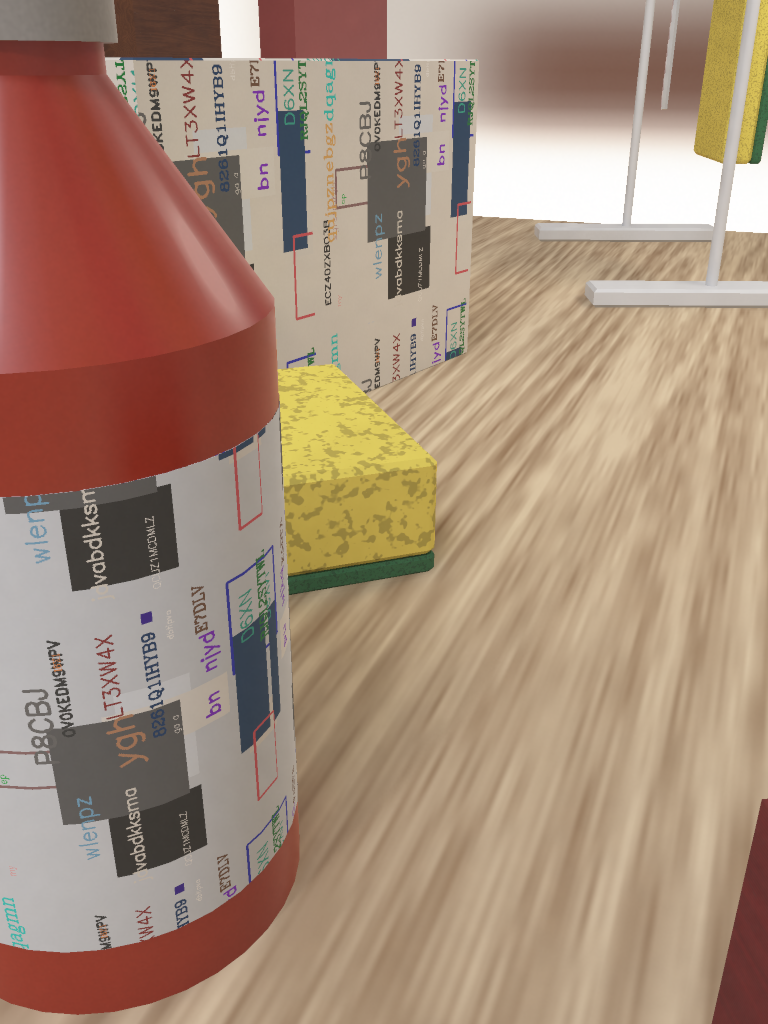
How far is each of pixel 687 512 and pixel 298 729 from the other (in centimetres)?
17.8

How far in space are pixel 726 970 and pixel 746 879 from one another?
0.017 meters

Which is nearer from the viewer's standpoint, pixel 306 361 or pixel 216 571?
pixel 216 571

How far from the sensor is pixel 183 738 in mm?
145

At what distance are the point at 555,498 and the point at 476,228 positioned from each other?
625 millimetres

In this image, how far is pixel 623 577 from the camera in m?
0.297

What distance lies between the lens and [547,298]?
2.119 feet

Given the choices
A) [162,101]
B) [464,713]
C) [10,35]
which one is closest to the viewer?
[10,35]

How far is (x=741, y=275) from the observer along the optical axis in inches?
28.24

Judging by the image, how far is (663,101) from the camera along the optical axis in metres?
0.744

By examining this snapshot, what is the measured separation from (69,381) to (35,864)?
78 mm

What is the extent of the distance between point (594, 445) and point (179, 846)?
28.7 centimetres

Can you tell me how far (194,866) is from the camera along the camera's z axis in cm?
15.5

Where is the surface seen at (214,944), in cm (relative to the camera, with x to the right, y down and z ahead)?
(-2.9, 7.5, 16.5)

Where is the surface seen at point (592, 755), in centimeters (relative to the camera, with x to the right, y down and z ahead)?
(4.8, 5.7, 22.1)

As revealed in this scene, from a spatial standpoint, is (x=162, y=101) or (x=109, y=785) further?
(x=162, y=101)

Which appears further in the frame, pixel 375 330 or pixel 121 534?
pixel 375 330

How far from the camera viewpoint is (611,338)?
553 millimetres

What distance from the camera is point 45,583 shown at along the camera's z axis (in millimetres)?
125

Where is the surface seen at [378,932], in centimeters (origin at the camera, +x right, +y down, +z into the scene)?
(-0.1, 7.8, 17.6)

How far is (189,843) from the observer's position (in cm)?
15.3

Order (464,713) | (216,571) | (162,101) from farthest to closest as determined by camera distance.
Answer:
1. (162,101)
2. (464,713)
3. (216,571)

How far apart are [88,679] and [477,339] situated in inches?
17.53
